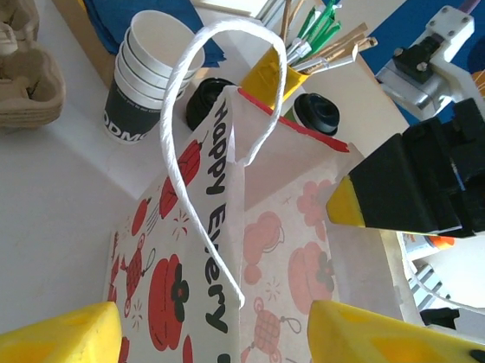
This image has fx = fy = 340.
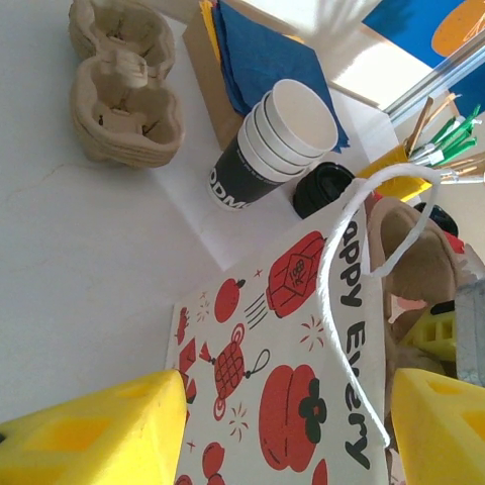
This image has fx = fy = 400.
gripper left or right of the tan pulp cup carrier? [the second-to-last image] Right.
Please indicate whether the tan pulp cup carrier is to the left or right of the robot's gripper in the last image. Left.
